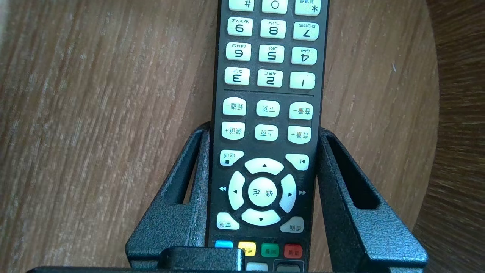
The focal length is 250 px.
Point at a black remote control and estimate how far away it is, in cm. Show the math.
Pixel: (266, 113)
Edge pixels: (212, 130), (317, 137)
Span in the image = √((317 - 212)² + (137 - 130)²) = 105 px
True span ≈ 4.0 cm
Distance from the camera = focal length × true span / span in the image = 250 × 4.0 / 105 = 9.5 cm
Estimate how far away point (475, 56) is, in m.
0.123
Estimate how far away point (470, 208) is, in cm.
12.0
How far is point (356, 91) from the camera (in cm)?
13.7
